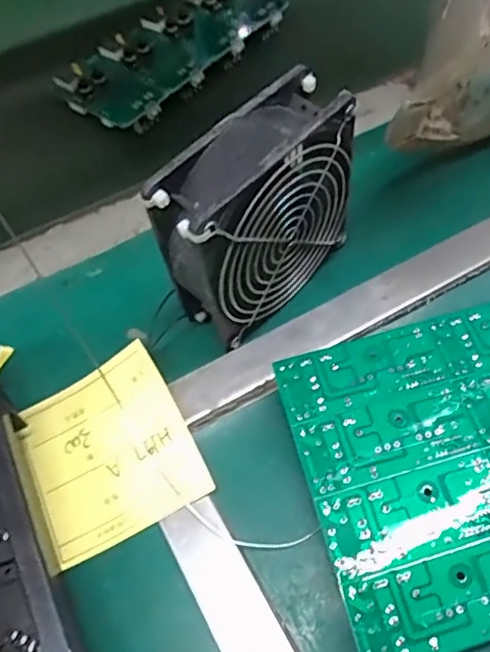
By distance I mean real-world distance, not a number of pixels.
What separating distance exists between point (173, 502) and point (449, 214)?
316 mm

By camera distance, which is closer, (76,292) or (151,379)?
(151,379)

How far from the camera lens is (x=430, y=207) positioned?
17.65 inches

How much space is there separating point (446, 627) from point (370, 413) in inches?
4.59

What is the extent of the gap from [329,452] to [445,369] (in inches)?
3.36

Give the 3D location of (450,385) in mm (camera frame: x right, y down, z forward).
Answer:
(117, 34, 308)

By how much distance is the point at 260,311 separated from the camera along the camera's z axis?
1.167 feet

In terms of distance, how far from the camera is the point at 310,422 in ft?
1.014

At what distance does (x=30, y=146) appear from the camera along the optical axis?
1.690 feet

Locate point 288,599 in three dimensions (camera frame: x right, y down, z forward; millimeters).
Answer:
(22, 145, 283)

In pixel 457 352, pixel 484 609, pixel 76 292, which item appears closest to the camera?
pixel 484 609

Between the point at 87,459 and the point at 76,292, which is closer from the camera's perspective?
the point at 87,459

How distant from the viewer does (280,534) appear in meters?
0.301

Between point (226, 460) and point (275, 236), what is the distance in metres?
0.132

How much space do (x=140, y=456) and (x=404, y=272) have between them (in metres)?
0.211

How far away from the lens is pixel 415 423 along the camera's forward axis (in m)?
0.298

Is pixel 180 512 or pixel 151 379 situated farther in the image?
pixel 151 379

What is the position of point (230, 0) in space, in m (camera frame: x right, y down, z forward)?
(-0.009, -0.291, 0.558)

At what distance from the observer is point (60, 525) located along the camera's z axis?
1.056 ft

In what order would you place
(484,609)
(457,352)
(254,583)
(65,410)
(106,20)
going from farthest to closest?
(106,20), (65,410), (457,352), (254,583), (484,609)

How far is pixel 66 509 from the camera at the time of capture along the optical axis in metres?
0.327

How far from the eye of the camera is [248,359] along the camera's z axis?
0.359 meters

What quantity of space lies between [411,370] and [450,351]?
28 mm
